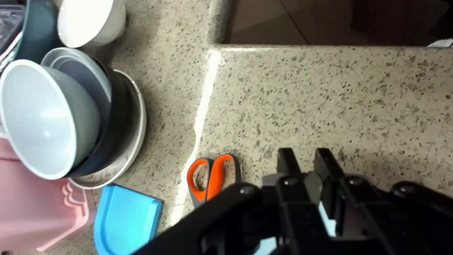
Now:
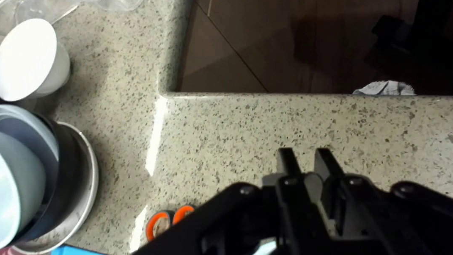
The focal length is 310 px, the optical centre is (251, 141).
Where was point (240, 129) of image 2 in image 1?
[285, 81]
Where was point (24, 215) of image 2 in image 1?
[79, 152]
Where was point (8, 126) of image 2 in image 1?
[70, 69]
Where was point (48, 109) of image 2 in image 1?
[106, 60]
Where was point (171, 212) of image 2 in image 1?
[211, 161]
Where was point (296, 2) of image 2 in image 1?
out of view
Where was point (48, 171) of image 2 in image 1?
[102, 114]
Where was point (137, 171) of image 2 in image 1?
[182, 120]
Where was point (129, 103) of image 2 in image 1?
[177, 55]
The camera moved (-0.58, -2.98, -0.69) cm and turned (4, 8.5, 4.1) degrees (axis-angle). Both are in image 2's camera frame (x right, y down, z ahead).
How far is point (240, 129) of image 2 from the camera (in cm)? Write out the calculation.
In image 1: (285, 81)
Lens distortion: small
Corrected for the turn = (285, 81) rotated by (-4, -8.5, -4.1) degrees = (235, 103)
Disparity in y = 103 − 129 = -26 px
Pixels from centre = 103 − 141 = -38 px
Depth = (focal length × move down − pixels from centre × move ahead) / disparity = (310 × (-2.98) − (-38) × (-0.69)) / (-26) = (-923.8 − 26.22) / (-26) = -950.02 / (-26) = 36.5 cm
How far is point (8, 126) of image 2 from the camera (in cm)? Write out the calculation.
In image 1: (70, 69)
Lens distortion: small
Corrected for the turn = (70, 69) rotated by (-4, -8.5, -4.1) degrees = (0, 101)
Disparity in y = 101 − 126 = -25 px
Pixels from centre = 101 − 141 = -40 px
Depth = (focal length × move down − pixels from centre × move ahead) / disparity = (310 × (-2.98) − (-40) × (-0.69)) / (-25) = (-923.8 − 27.6) / (-25) = -951.4 / (-25) = 38.1 cm
